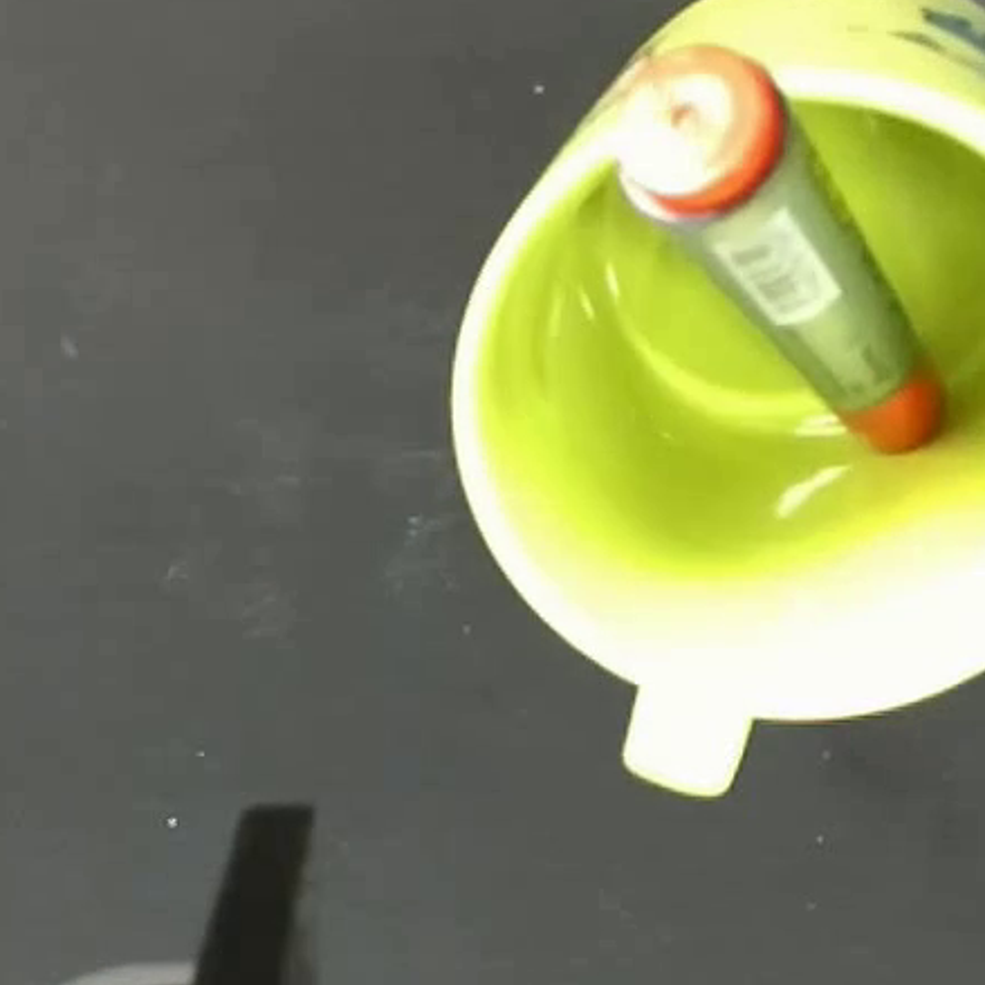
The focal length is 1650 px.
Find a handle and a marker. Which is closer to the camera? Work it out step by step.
Handle: pixel (680, 730), depth: about 26.2 cm
Marker: pixel (719, 169), depth: about 17.4 cm
Comparison: 17.4 < 26.2
Closer to the camera: marker
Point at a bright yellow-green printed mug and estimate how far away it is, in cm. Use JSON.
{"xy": [779, 573], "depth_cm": 25.8}
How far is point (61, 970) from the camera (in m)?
0.441
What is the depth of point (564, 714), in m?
0.362
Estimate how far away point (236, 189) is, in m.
0.312
